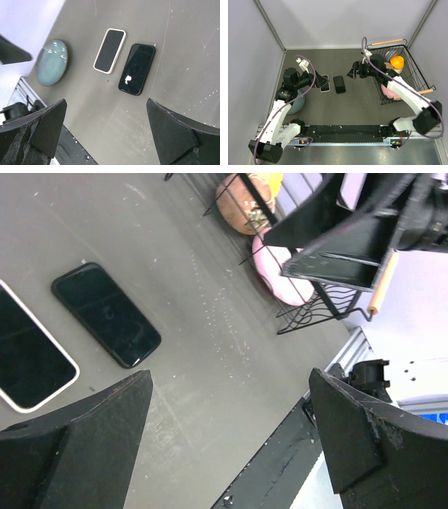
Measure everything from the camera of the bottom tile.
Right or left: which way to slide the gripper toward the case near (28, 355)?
left
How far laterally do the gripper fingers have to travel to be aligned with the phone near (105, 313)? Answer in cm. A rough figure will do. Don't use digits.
left by seventeen centimetres
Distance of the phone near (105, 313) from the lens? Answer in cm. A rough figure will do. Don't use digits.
thirty-eight centimetres
